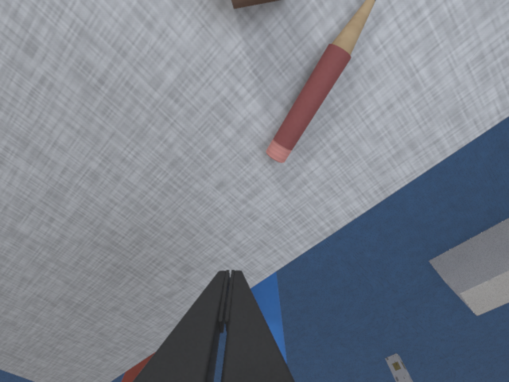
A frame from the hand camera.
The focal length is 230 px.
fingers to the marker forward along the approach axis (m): 0.09
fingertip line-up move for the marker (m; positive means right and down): (0.05, -0.08)
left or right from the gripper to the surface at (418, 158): right
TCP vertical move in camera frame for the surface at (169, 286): down
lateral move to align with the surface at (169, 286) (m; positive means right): -0.09
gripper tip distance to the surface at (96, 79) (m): 0.17
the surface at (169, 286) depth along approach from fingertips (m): 0.11
